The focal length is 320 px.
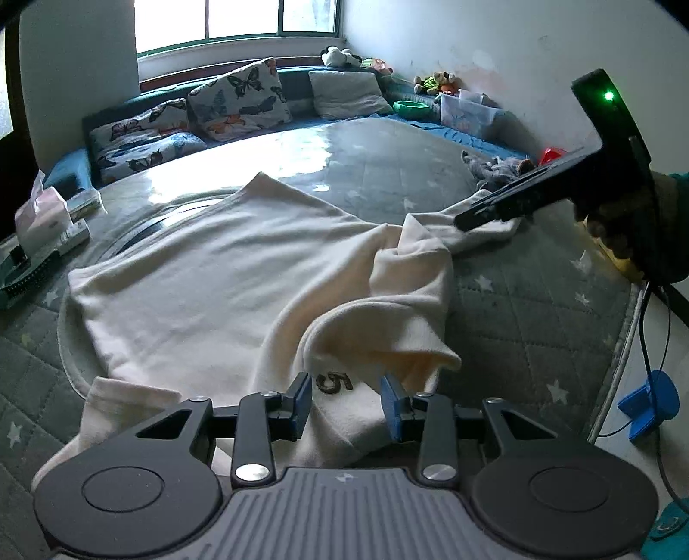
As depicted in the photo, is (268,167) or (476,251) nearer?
(476,251)

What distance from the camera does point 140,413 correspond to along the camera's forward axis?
0.149 meters

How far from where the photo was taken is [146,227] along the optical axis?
0.332 meters

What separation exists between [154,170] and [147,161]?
1.130 metres

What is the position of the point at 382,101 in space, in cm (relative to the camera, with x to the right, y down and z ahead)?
(27.8, -153.4, 207.6)

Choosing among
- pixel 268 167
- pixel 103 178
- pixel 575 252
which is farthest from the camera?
pixel 103 178

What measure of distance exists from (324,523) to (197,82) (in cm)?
222.6

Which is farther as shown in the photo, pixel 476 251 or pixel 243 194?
pixel 243 194

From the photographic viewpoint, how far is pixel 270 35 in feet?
6.885

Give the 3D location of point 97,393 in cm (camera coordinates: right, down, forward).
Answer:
(-15.7, 5.7, 15.0)

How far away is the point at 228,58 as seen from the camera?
192.8 cm

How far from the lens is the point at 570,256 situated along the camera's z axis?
336 millimetres

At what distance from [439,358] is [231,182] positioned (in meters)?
0.384

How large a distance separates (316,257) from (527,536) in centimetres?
27.5

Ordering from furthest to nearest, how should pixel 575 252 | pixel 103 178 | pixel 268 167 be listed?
1. pixel 103 178
2. pixel 268 167
3. pixel 575 252

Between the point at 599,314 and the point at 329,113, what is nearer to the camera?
the point at 599,314

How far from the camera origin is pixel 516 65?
147.9cm

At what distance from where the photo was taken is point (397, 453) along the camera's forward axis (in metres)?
0.163

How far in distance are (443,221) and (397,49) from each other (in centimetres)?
281.1

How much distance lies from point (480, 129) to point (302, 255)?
2061 mm

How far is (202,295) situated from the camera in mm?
252

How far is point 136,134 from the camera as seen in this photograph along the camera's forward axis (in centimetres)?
129.9

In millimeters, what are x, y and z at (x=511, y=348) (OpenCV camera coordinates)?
(132, 37, 230)
